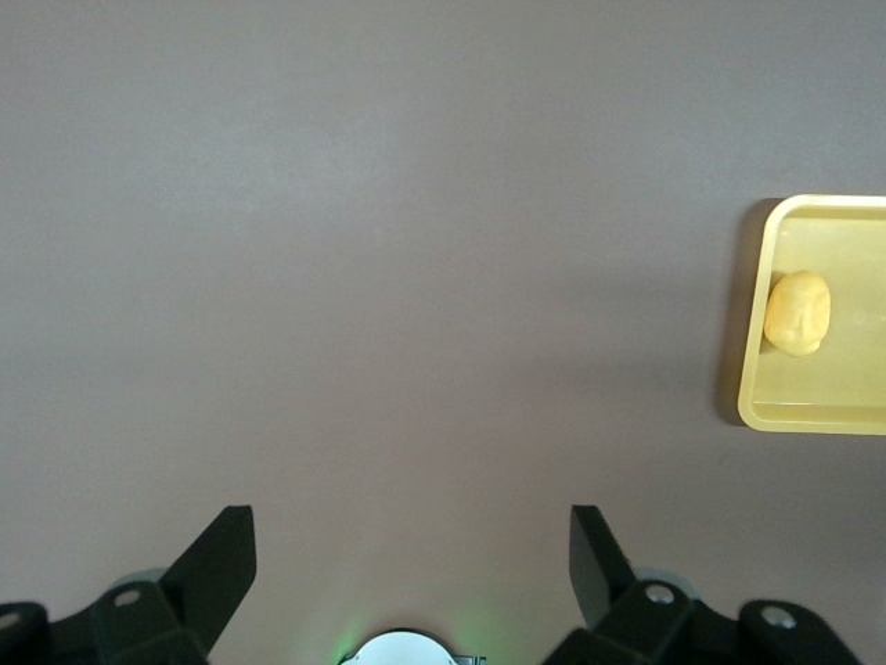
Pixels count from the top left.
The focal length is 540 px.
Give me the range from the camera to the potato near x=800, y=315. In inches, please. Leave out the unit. 21.7
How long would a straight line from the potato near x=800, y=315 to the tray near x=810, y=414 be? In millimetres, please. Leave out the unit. 140
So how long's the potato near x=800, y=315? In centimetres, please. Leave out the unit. 9.2
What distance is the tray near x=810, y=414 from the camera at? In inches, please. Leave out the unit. 24.2
